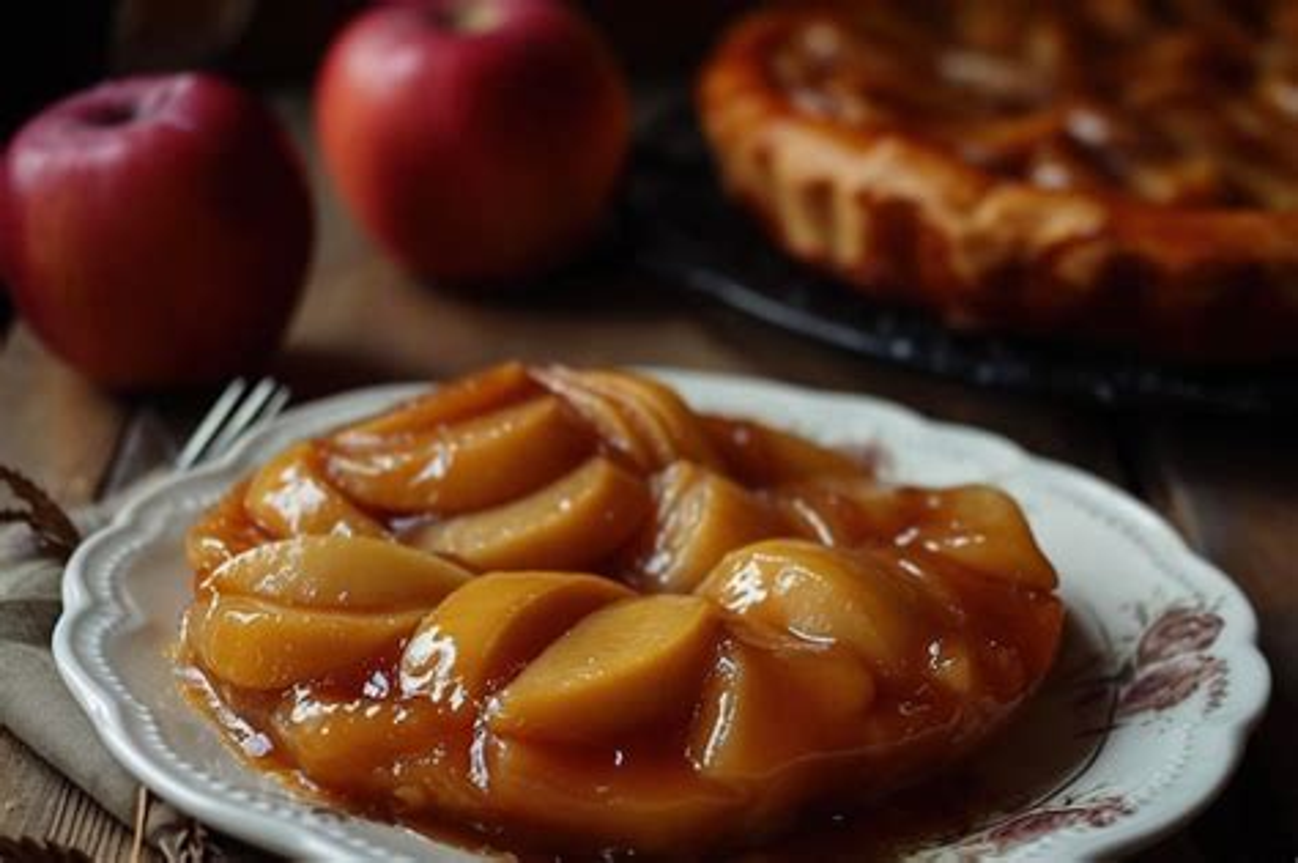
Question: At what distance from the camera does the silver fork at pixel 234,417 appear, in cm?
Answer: 79.9 centimeters

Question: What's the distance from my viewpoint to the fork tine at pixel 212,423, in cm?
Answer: 76.5 centimeters

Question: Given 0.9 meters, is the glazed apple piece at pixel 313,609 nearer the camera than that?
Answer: yes

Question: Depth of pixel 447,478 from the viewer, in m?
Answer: 0.649 meters

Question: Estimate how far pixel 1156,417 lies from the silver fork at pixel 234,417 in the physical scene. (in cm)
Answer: 22.7 centimeters

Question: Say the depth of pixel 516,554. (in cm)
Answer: 62.9 centimeters

